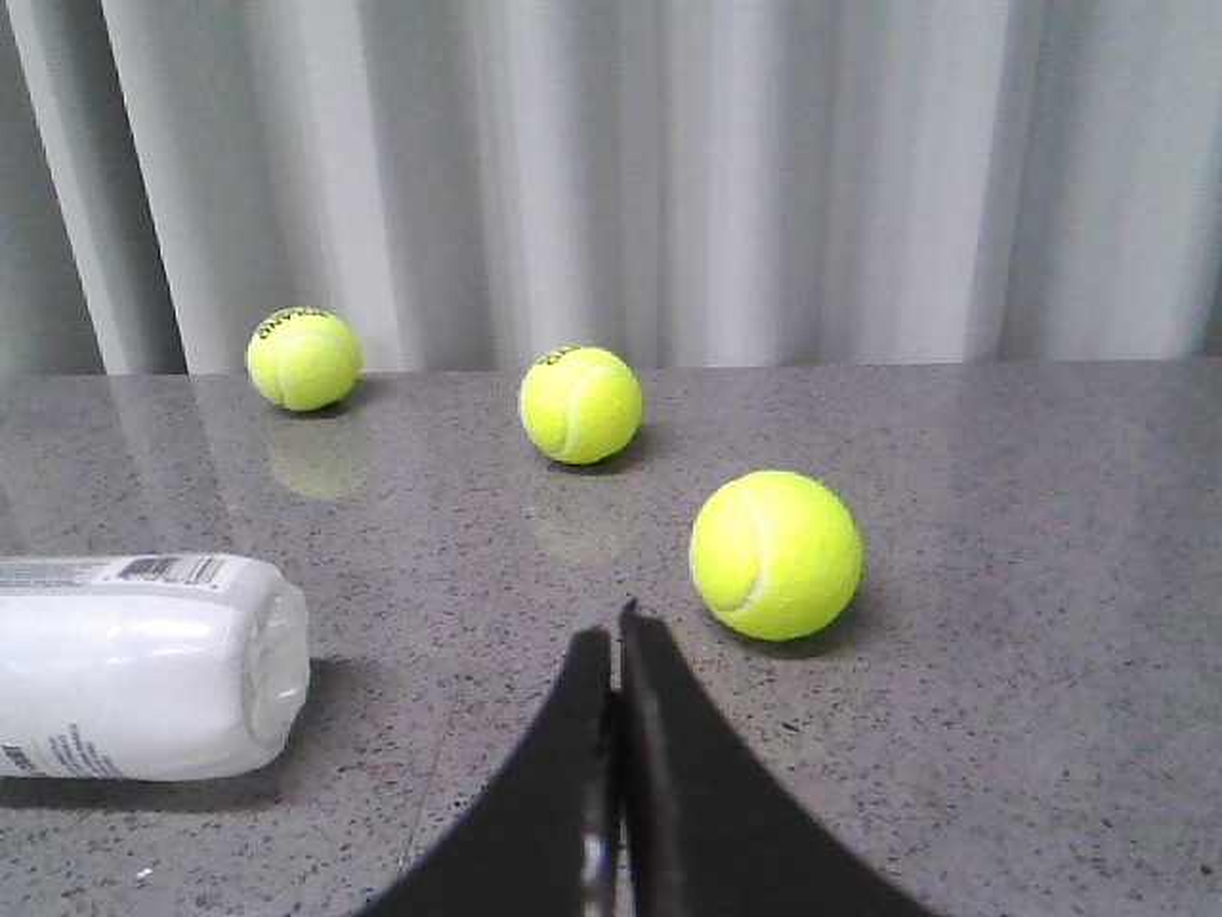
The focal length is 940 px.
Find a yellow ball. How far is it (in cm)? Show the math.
Position in the image: (579, 400)
Edges: (520, 405), (642, 405)
Span in pixels = 642 - 520 = 122 px
Real span ≈ 6.8 cm
Distance = focal length * real span / span in pixels = 940 * 6.8 / 122 = 52.4 cm
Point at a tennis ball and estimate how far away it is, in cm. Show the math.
Position in the image: (774, 558)
Edges: (690, 554), (862, 554)
Span in pixels = 862 - 690 = 172 px
Real span ≈ 6.7 cm
Distance = focal length * real span / span in pixels = 940 * 6.7 / 172 = 36.6 cm
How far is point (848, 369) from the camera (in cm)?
67.0
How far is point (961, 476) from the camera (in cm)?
50.8
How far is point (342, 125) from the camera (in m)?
0.616
